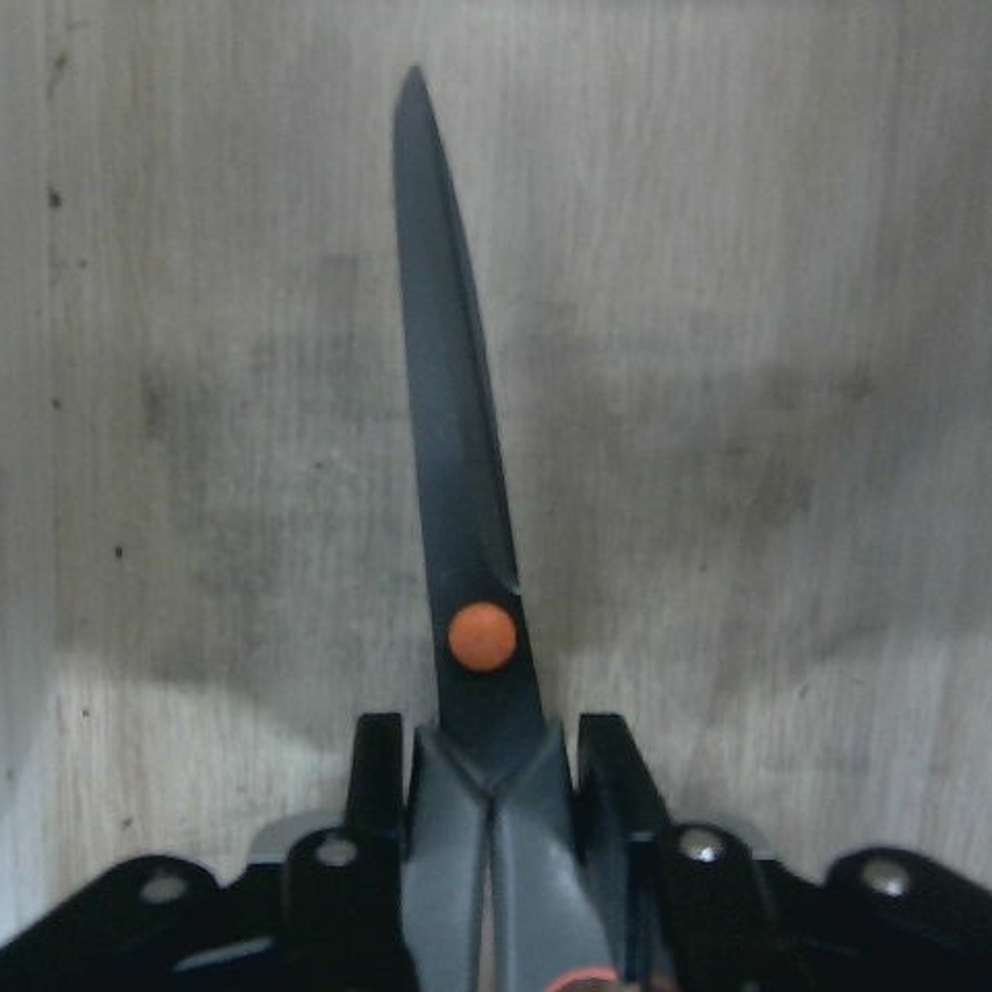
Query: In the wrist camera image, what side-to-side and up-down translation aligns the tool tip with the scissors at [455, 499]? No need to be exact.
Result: Left by 1 cm and up by 6 cm.
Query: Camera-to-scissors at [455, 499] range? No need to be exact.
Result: 14 cm.
